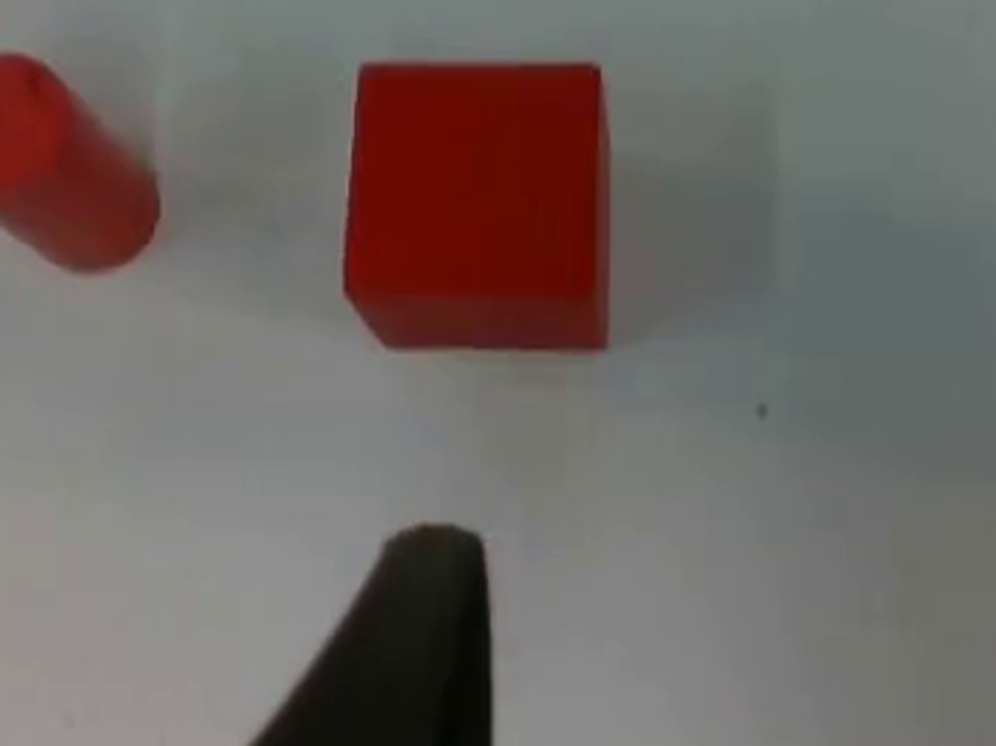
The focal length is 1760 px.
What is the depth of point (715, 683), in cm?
34.4
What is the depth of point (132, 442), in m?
0.369
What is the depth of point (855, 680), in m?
0.343
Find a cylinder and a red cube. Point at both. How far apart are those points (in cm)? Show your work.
Cylinder: pixel (33, 164), depth ≈ 32.8 cm
Red cube: pixel (474, 207), depth ≈ 32.6 cm
Gap across the image ≈ 8.2 cm
Depth gap = 32.8 - 32.6 = 0.2 cm
Total distance = √(gap across the image² + depth gap²) = √(8.2² + 0.2²) = 8.2 cm
